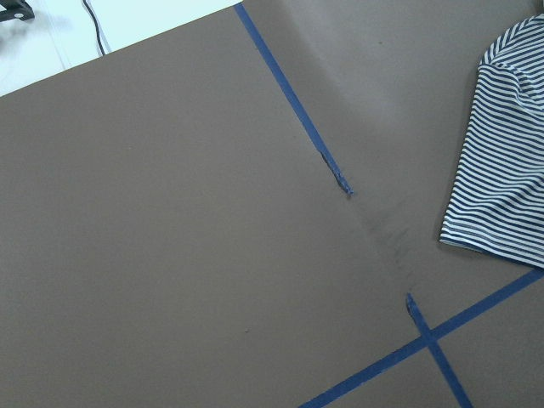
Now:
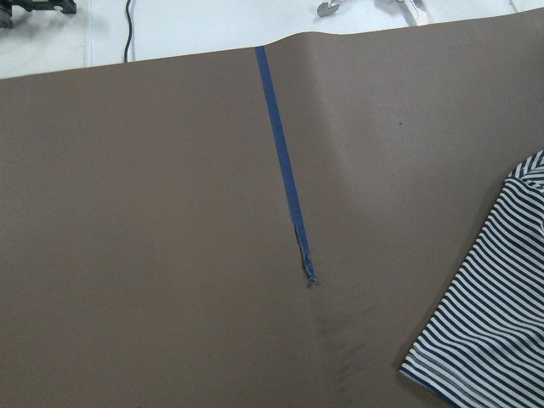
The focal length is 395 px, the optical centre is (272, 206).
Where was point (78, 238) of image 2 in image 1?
[141, 215]
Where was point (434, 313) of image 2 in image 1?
[453, 189]
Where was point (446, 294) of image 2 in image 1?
[458, 172]
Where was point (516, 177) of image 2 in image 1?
[486, 63]
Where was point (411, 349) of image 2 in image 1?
[444, 221]
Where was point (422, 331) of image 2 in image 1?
[448, 205]
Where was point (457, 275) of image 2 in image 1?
[462, 155]
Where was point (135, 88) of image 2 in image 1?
[138, 71]
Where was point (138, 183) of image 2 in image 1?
[175, 154]
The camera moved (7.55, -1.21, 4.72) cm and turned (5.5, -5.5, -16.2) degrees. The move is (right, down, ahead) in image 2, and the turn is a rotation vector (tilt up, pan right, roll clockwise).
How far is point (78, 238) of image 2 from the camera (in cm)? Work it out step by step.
In image 1: (141, 215)
Lens distortion: small
Without the rotation = (141, 215) rotated by (-5.5, 5.5, 16.2) degrees = (179, 221)
Shift in x = 179 − 78 = 101 px
Pixels from centre = 179 − 272 = -93 px
Depth = (focal length × move right − pixels from centre × move ahead) ÷ shift = (395 × 7.55 − (-93) × 4.72) ÷ 101 = (2982.25 − (-438.96)) ÷ 101 = 3421.21 ÷ 101 = 33.9 cm
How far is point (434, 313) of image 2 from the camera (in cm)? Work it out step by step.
In image 1: (453, 189)
Lens distortion: small
Without the rotation = (453, 189) rotated by (-5.5, 5.5, 16.2) degrees = (494, 286)
Shift in x = 494 − 434 = 60 px
Pixels from centre = 494 − 272 = 222 px
Depth = (focal length × move right − pixels from centre × move ahead) ÷ shift = (395 × 7.55 − 222 × 4.72) ÷ 60 = (2982.25 − 1047.84) ÷ 60 = 1934.41 ÷ 60 = 32.2 cm
